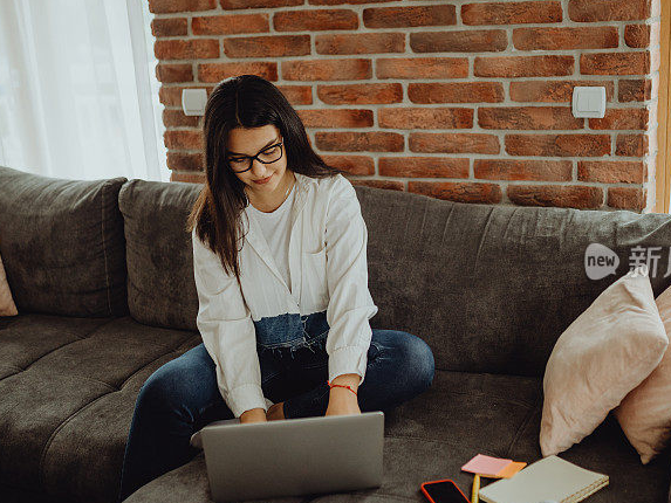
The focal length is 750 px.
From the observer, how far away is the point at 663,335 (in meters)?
1.39

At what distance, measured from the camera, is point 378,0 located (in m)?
2.25

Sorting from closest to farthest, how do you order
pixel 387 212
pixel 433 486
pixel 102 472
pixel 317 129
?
pixel 433 486 → pixel 102 472 → pixel 387 212 → pixel 317 129

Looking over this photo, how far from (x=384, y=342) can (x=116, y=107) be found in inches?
65.2

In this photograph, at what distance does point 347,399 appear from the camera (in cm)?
157

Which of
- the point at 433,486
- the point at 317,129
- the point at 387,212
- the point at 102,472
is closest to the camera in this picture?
the point at 433,486

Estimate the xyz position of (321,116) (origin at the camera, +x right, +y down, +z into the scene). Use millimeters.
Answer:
(-45, -440, 2436)

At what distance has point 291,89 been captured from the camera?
2.46 metres

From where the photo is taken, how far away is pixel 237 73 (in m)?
2.55

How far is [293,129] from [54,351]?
3.54 ft

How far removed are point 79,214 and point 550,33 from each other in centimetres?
157

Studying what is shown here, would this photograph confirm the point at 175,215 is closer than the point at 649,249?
No

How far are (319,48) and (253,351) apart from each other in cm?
111

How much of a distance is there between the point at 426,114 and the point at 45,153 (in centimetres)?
170

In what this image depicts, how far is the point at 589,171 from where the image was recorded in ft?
6.86

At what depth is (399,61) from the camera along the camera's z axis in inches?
89.1

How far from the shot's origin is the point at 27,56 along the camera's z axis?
10.00ft

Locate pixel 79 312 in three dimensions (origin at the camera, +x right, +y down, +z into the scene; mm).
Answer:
(-846, 204, 2512)

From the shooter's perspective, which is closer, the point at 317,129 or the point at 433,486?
the point at 433,486

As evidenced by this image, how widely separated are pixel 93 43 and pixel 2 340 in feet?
3.92

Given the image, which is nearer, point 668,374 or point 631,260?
point 668,374

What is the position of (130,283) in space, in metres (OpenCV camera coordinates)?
(-0.66, 0.10, 2.46)

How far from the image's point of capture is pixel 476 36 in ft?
7.02
